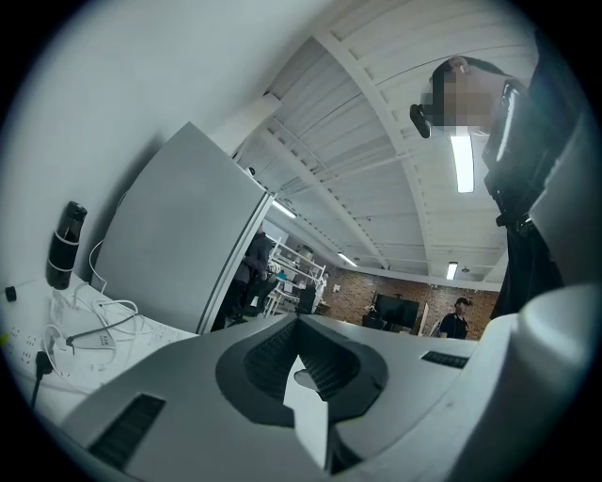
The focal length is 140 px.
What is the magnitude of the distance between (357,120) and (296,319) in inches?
79.75

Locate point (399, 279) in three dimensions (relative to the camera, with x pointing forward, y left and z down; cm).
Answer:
(396.0, -317.0, 123.6)

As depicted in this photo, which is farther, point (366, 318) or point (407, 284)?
point (407, 284)

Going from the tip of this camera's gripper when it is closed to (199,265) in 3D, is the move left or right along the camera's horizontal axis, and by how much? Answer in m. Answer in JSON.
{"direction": "left", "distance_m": 0.433}

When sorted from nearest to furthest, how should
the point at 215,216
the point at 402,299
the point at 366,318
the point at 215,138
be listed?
1. the point at 215,216
2. the point at 215,138
3. the point at 366,318
4. the point at 402,299

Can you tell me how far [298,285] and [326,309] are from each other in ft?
5.301

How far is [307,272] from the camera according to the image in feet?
14.607

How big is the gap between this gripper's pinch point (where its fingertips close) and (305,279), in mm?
4432

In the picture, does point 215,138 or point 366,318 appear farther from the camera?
point 366,318

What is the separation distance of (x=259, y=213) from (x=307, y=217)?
3512mm

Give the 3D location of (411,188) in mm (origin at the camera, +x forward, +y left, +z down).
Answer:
(1595, -1519, -717)

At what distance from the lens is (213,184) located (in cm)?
52.0

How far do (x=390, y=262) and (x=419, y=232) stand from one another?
217.2cm

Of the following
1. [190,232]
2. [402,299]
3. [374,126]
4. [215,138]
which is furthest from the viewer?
[402,299]

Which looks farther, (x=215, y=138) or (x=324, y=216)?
(x=324, y=216)

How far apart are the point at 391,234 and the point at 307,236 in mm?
2469

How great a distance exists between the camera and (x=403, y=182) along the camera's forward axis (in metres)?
1.771

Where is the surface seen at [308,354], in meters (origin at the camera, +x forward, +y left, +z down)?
(0.084, -0.005, 0.080)

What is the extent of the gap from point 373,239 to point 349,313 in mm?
2599

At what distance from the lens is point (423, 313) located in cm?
296.9

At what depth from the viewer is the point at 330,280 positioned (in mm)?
5166

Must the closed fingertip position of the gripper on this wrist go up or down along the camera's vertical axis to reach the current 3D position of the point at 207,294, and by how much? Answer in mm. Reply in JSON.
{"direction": "down", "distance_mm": 187}

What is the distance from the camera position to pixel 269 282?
2.080 m

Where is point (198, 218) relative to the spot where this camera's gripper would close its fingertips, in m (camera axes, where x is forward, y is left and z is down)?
(0.389, 0.421, -0.143)

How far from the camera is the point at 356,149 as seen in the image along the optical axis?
1.675 metres

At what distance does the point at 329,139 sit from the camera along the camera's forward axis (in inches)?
67.23

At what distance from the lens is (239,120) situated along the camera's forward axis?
3.524ft
